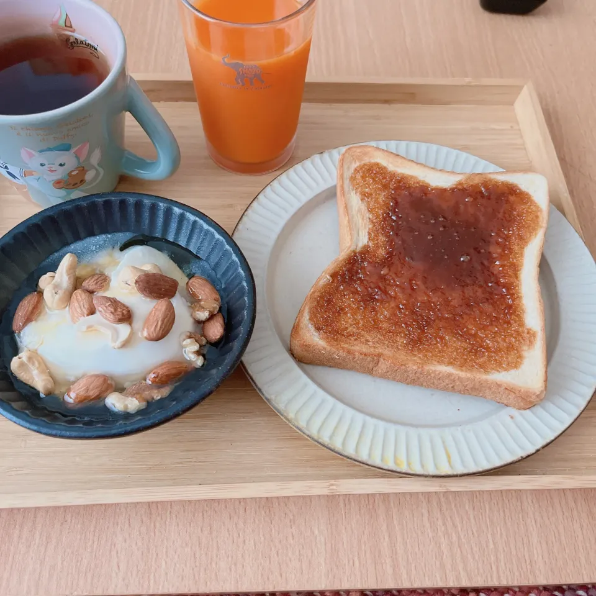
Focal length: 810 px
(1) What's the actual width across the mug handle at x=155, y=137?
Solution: approx. 2.8 cm
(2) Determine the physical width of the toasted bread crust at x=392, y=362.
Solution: approx. 14.0 cm
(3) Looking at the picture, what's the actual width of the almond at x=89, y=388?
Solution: approx. 1.2 cm
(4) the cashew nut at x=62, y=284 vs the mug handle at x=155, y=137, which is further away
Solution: the mug handle
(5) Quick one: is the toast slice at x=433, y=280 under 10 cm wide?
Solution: nope
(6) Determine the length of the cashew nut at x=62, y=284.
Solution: approx. 2.7 cm
